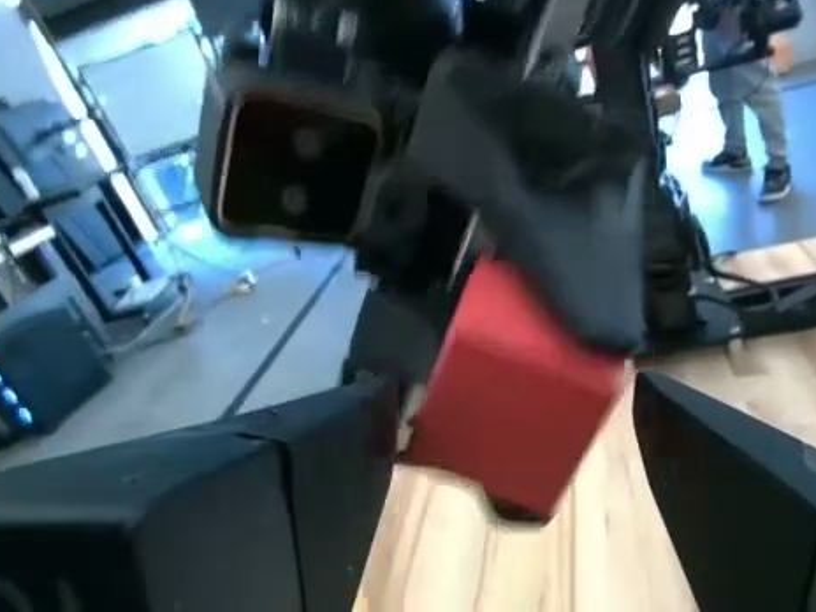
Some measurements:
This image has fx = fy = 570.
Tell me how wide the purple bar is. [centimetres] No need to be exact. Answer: No purple bar in view.
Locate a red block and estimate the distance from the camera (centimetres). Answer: (512, 401), 10 centimeters
